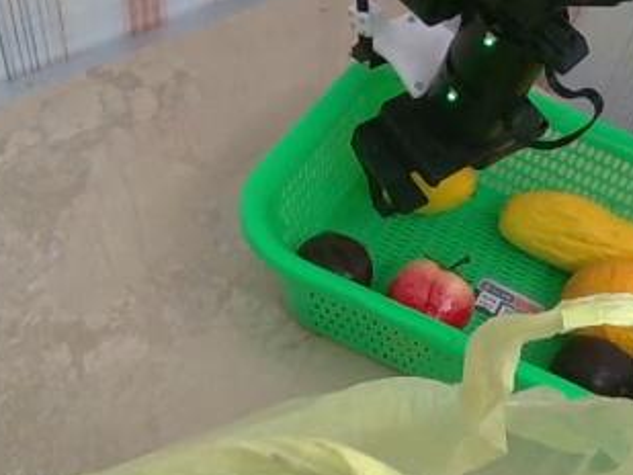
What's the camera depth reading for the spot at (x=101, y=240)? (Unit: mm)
595 mm
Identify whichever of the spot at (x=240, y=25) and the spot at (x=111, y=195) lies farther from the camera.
the spot at (x=240, y=25)
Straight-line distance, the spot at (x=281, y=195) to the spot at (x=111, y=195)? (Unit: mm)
159 mm
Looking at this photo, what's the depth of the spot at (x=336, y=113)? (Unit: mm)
587 mm
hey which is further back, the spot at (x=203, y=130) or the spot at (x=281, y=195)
the spot at (x=203, y=130)
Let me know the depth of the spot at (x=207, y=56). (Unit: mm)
761 mm
